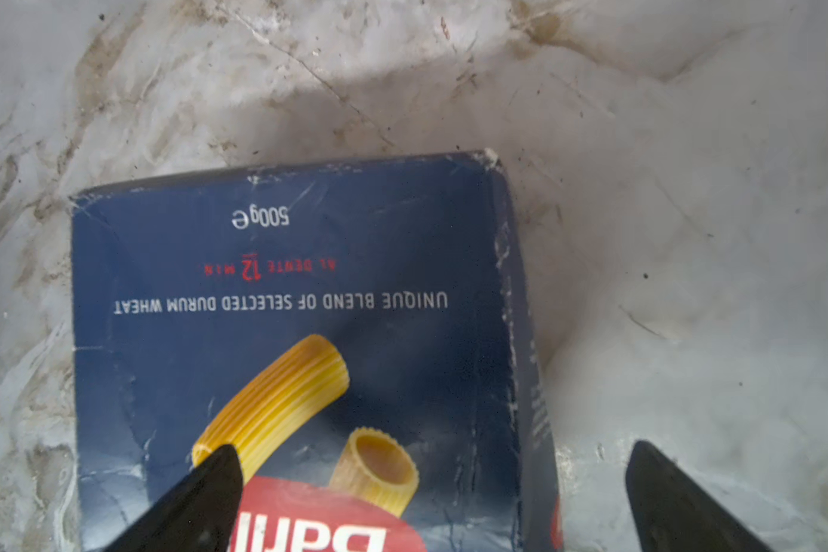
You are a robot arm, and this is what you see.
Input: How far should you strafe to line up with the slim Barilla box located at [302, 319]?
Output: left by 38 millimeters
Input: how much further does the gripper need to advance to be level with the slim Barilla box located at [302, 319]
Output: approximately 27 millimeters
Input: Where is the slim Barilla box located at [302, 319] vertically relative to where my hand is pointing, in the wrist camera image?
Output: up by 19 millimeters
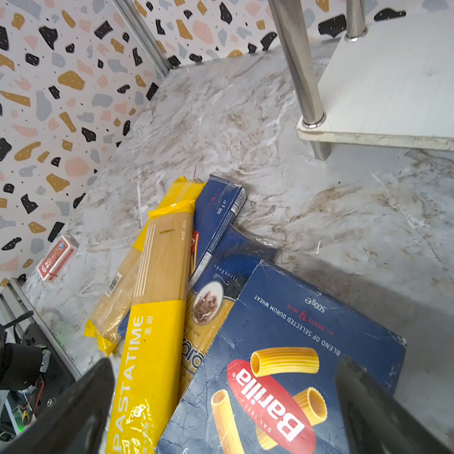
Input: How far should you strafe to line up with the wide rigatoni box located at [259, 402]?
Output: right by 28 millimeters
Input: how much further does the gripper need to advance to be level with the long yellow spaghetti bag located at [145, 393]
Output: approximately 113 millimeters
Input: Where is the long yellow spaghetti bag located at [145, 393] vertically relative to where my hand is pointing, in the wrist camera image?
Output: down by 194 millimeters
